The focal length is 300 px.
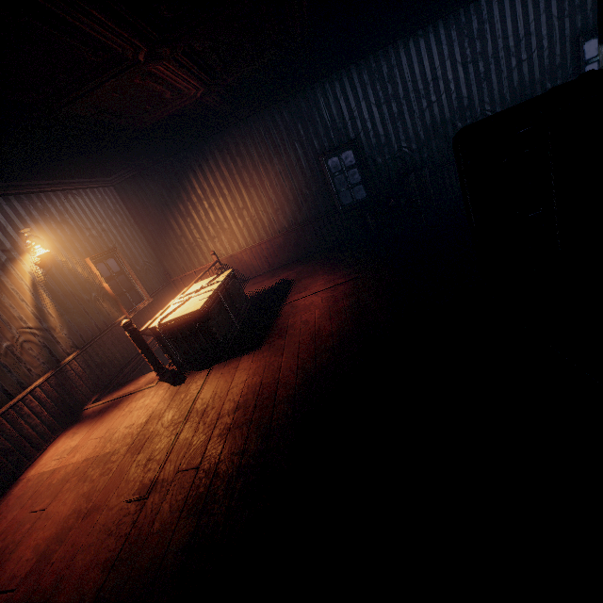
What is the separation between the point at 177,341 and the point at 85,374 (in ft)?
6.99

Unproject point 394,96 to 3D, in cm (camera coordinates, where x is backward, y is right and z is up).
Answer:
(-712, 219, 484)

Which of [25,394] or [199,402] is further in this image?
[25,394]

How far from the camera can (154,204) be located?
834 centimetres

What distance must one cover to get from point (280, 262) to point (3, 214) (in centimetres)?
581

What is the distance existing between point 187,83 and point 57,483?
5846 millimetres

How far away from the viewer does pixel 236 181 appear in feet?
26.3

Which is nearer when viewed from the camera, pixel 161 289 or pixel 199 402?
pixel 199 402

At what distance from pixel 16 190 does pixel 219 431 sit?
5894 mm

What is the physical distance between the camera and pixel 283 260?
8789 mm

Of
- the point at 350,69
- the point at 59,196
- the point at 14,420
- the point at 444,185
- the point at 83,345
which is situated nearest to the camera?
the point at 14,420

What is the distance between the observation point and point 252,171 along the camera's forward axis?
311 inches

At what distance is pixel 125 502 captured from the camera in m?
2.92

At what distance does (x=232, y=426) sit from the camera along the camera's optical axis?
3273 millimetres

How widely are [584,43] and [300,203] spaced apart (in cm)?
7560

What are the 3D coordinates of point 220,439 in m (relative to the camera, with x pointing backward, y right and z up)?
(-3.18, -0.86, -1.46)

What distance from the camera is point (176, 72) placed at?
13.9ft

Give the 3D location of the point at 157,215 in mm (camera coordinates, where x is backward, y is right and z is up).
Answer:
(-8453, -4028, 2417)

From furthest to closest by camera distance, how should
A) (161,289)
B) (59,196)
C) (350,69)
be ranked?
(161,289) > (350,69) > (59,196)

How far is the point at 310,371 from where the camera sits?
3.61 m

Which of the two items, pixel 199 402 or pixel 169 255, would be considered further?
pixel 169 255

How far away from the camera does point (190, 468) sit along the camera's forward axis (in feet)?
9.75

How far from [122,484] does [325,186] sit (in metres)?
7.36
